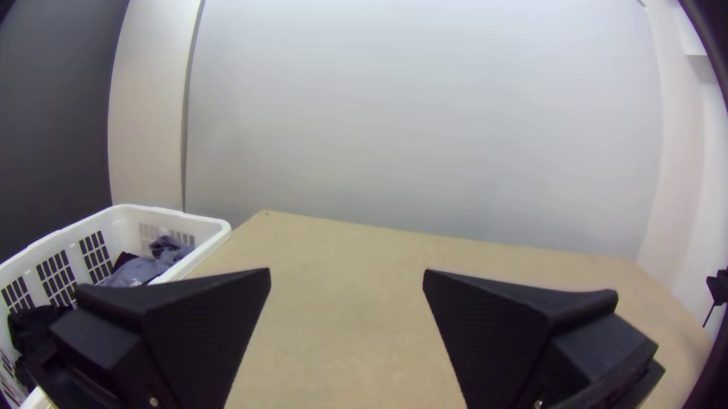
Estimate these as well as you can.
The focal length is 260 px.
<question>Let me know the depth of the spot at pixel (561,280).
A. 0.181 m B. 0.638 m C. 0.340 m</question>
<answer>C. 0.340 m</answer>
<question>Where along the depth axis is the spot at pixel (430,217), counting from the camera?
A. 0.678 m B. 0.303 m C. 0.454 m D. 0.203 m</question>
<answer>A. 0.678 m</answer>
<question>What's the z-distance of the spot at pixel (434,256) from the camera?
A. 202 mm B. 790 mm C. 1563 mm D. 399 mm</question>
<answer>D. 399 mm</answer>
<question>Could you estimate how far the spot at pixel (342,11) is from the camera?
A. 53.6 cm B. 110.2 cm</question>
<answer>A. 53.6 cm</answer>
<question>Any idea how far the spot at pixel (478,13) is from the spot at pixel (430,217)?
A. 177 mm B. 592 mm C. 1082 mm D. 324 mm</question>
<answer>B. 592 mm</answer>
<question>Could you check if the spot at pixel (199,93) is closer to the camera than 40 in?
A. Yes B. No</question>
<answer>A. Yes</answer>
